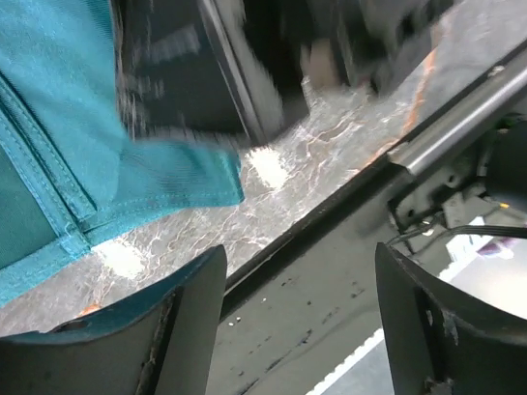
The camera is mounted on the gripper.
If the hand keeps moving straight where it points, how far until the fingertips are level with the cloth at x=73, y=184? In the pointing direction, the distance still to close between the jaws and the cloth at x=73, y=184 is 3.5 cm.
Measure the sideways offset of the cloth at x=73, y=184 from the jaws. The side offset from the fingertips to the cloth at x=73, y=184 works out to 10.2 cm to the left.
